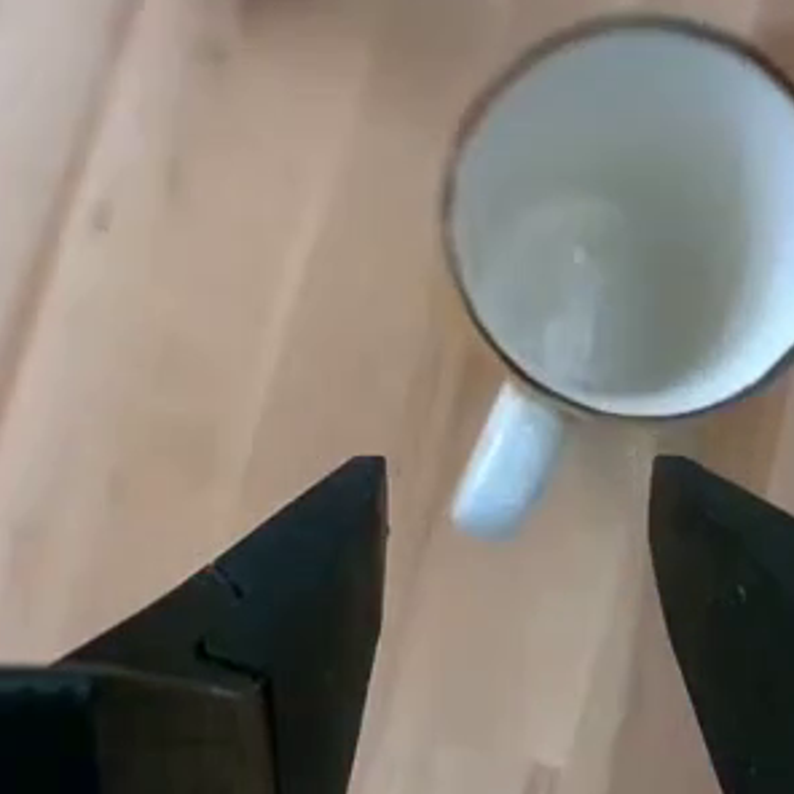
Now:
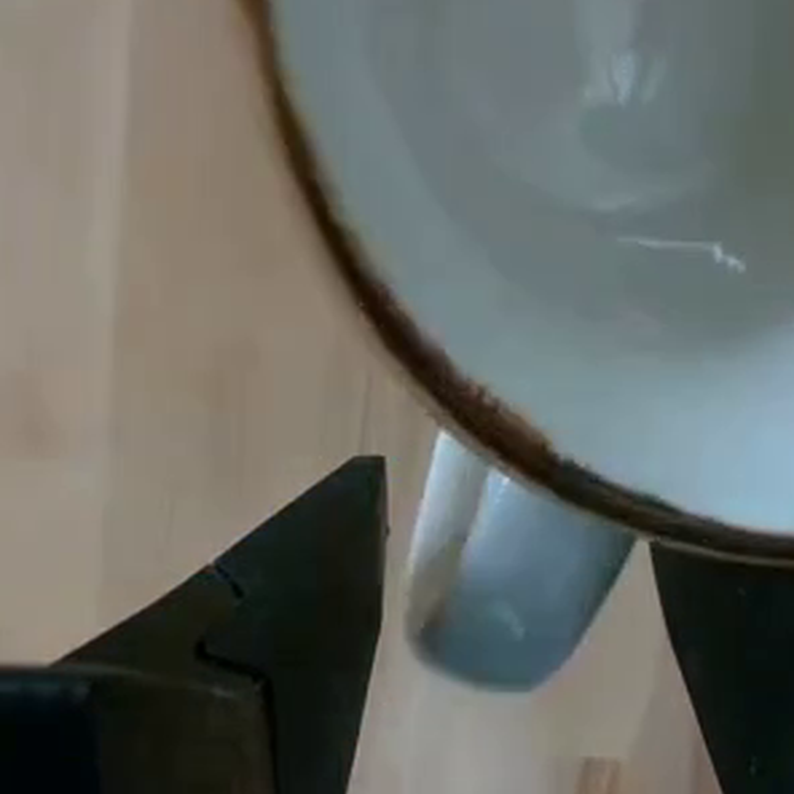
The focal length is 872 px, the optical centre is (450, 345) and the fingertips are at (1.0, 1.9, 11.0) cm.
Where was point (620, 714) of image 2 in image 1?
[558, 725]
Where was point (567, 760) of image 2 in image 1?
[519, 762]
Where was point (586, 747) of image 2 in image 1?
[533, 751]
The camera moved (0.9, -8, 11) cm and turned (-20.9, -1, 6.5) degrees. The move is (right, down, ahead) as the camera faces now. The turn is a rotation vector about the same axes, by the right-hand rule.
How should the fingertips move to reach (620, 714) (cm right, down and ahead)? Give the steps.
Same point in image 1: (558, 725)
Lens distortion: small
Without the rotation = (558, 725) rotated by (20.9, 1, -6.5) degrees = (586, 372)
Disparity in y = 372 - 714 = -342 px
Pixels from centre = 372 - 345 = 27 px
Depth = (focal length * move down - pixels from centre * move ahead) / disparity = (872 * (-8) - 27 * 11) / (-342) = (-6976 - 297) / (-342) = -7273 / (-342) = 21.3 cm
Right of the camera = (x - centre x) * depth / focal length = (620 - 450) * 21.3 / 872 = 4.2 cm
Down from the camera = (y - centre y) * depth / focal length = (714 - 345) * 21.3 / 872 = 9.0 cm
From the fingertips = (right, down, depth) - fingertips = (4.2, 9.0, 21.3) - (1.0, 1.9, 11.0) = (3.2, 7.1, 10.3) cm
Between the fingers? no
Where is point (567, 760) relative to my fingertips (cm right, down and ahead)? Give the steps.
Same point in image 1: (519, 762)
Lens distortion: small
Without the rotation = (519, 762) rotated by (20.9, 1, -6.5) degrees = (553, 407)
Disparity in y = 407 - 760 = -353 px
Pixels from centre = 407 - 345 = 62 px
Depth = (focal length * move down - pixels from centre * move ahead) / disparity = (872 * (-8) - 62 * 11) / (-353) = (-6976 - 682) / (-353) = -7658 / (-353) = 21.7 cm
Right of the camera = (x - centre x) * depth / focal length = (567 - 450) * 21.7 / 872 = 2.9 cm
Down from the camera = (y - centre y) * depth / focal length = (760 - 345) * 21.7 / 872 = 10.3 cm
From the fingertips = (right, down, depth) - fingertips = (2.9, 10.3, 21.7) - (1.0, 1.9, 11.0) = (1.9, 8.4, 10.7) cm
Between the fingers? no
